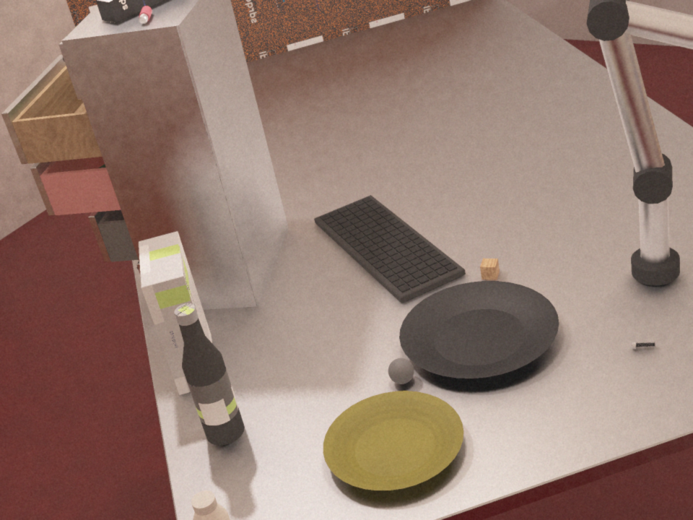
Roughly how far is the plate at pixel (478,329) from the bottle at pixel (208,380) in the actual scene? 0.45 m.
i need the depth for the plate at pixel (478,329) 1.64 m.
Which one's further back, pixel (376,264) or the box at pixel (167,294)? Pixel (376,264).
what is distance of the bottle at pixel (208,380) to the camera 1.47 m.
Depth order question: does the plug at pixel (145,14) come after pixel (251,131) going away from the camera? No.
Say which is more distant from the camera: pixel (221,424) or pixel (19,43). Pixel (19,43).
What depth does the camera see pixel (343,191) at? 2.13 m.
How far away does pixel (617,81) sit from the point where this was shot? 1.50 m.
